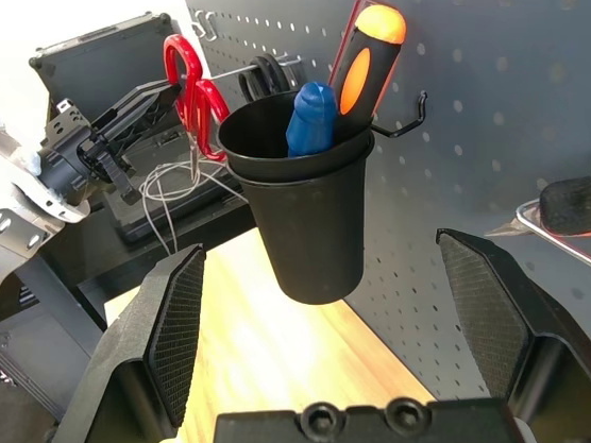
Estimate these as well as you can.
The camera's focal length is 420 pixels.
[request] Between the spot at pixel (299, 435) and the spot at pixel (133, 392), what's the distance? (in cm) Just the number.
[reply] 4.0
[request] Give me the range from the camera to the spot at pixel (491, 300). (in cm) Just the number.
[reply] 9.5
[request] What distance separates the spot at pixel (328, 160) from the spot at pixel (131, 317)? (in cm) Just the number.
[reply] 15.6
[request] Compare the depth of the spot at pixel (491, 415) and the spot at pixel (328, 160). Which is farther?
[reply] spot at pixel (328, 160)
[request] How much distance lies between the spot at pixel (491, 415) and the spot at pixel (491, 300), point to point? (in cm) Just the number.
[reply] 3.9
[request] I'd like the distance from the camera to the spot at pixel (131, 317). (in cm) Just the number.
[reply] 9.2
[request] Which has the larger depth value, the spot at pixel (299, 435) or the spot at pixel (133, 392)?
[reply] spot at pixel (133, 392)
